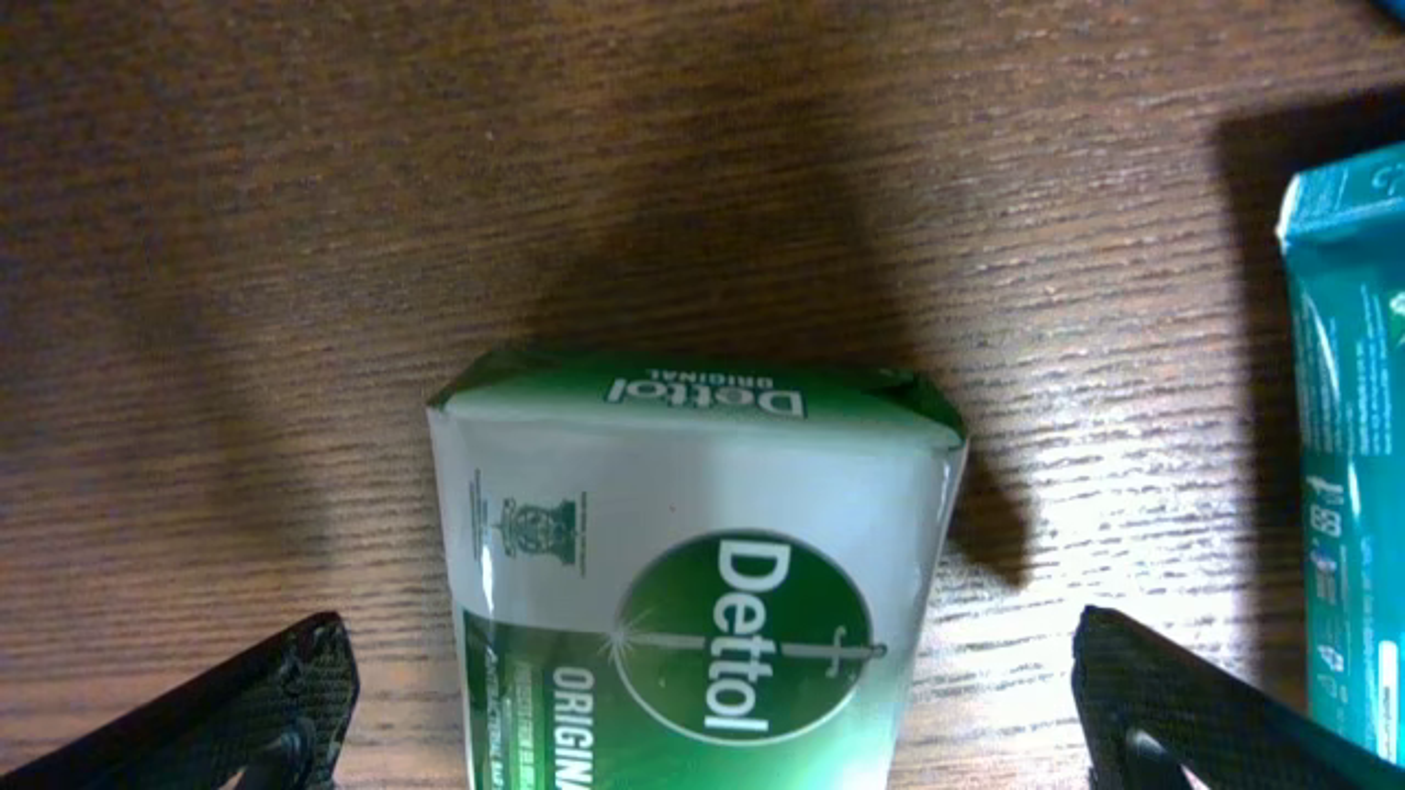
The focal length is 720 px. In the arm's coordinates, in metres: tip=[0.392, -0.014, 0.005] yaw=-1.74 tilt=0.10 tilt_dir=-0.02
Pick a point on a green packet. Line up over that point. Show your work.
Green packet: pixel (694, 505)
Where the gripper would land: (694, 654)
Error right in the picture ≈ 0.000 m
Error up in the picture ≈ 0.029 m
Picture right, in the arm's axes = (cos(yaw), sin(yaw)) = (cos(-1.74), sin(-1.74)) = (-0.168, -0.986)
Picture up, in the arm's axes = (-sin(yaw), cos(yaw)) = (0.986, -0.168)
Move = error right * picture right + error up * picture up = 0.000 * (-0.168, -0.986) + 0.029 * (0.986, -0.168) = (0.029, -0.005) m
Goal = tip + move = (0.392, -0.014) + (0.029, -0.005) = (0.421, -0.019) m
Length of the move = sqrt(0.029^2 + (-0.005)^2) = 0.029 m
Lined up to begin with (within 0.02 m)? 0.029 >= 0.02, so no
